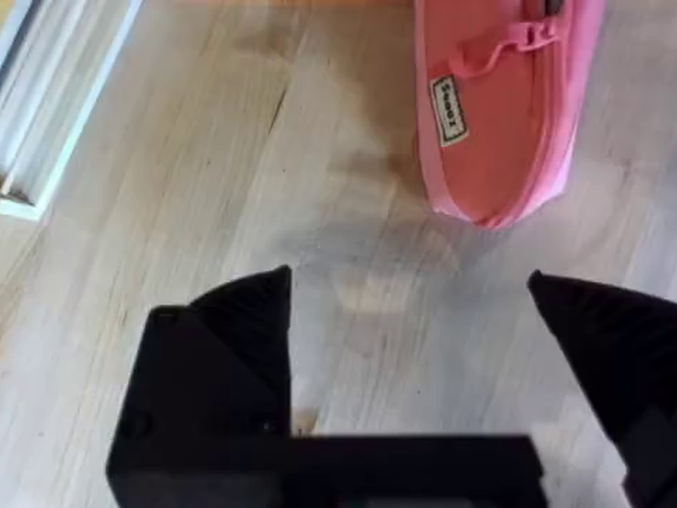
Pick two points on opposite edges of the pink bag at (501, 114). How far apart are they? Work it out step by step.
Actual size: about 8.2 cm
Edge pixels: (418, 114), (577, 114)
Apparent size = 577 - 418 = 159 px
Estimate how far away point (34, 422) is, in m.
0.358
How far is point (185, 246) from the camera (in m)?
0.347
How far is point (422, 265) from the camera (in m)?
0.311
